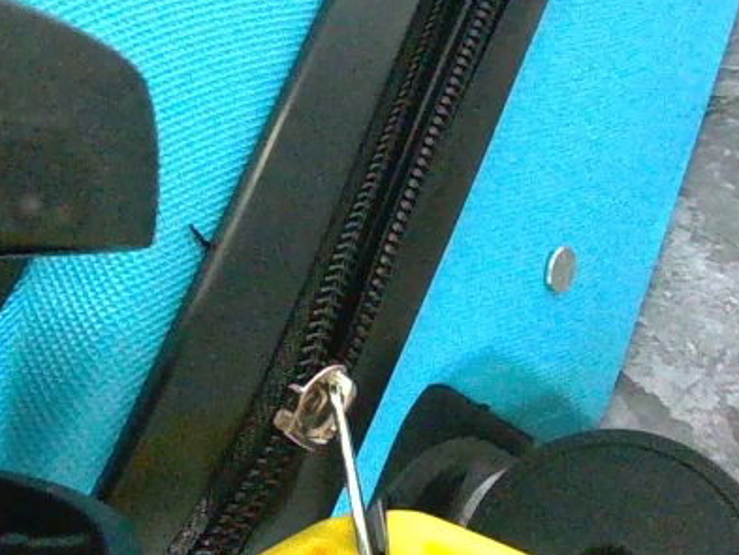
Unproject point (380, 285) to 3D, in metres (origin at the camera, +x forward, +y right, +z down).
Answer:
(0.112, 0.002, 0.001)

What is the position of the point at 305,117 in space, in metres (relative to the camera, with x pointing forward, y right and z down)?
(0.104, -0.009, -0.023)

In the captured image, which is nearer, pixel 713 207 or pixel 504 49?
pixel 504 49

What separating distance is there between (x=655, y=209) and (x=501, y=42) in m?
0.08

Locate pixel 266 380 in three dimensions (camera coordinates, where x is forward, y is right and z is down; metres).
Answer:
(0.105, -0.015, 0.015)

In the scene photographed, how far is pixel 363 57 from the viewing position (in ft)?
0.36

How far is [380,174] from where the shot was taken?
11.1 cm

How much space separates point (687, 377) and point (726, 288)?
0.02m

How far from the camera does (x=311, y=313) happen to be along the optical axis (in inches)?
4.22

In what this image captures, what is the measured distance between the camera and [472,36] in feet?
0.38

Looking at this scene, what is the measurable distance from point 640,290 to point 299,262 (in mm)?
113

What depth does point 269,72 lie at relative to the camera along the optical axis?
10.1 centimetres

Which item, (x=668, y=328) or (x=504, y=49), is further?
(x=668, y=328)

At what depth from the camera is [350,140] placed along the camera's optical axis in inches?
4.29

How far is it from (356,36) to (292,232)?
0.100ft

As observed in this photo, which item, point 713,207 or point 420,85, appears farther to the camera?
point 713,207

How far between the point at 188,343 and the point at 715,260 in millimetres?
141

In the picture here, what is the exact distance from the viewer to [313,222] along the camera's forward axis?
4.19 inches

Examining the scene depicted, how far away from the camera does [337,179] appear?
0.355ft

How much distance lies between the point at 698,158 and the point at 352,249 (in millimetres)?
131

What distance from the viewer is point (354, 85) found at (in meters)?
0.11
